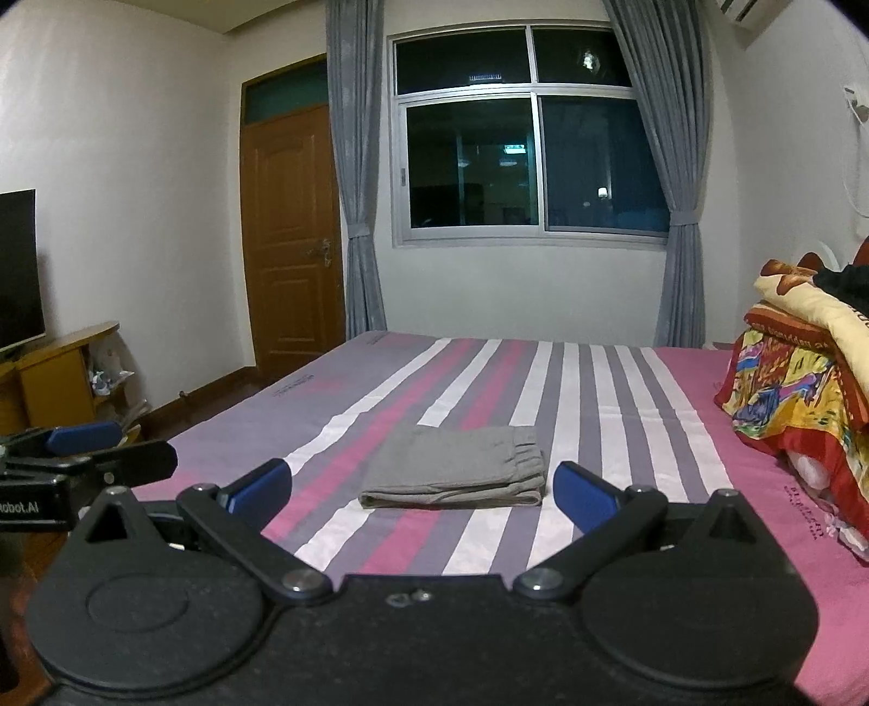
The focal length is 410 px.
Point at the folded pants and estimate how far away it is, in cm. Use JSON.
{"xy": [457, 476], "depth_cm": 62.8}
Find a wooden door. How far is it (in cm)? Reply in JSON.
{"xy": [291, 239], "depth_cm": 249.4}
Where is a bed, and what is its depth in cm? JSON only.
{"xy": [679, 462], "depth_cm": 66.1}
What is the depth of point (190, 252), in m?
2.264
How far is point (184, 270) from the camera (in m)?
2.236
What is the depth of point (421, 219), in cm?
230.3
